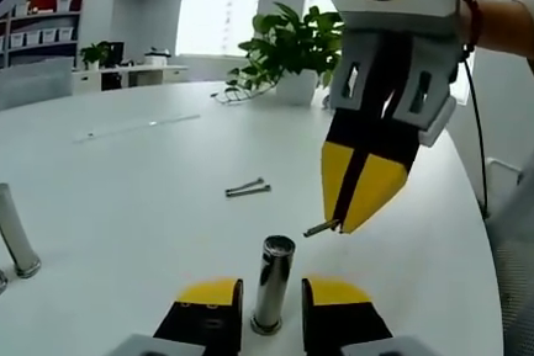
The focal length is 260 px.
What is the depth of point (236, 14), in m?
2.994
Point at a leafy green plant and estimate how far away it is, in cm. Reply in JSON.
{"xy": [290, 43], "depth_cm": 77.1}
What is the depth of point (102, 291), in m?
0.127
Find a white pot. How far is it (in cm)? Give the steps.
Pixel: (295, 89)
Edge pixels: (276, 88), (315, 88)
Size in pixels = 315 - 276 = 39 px
True size ≈ 12.8 cm
Distance = focal length * true size / size in pixels = 260 * 12.8 / 39 = 85.3 cm
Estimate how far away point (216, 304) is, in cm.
8.4
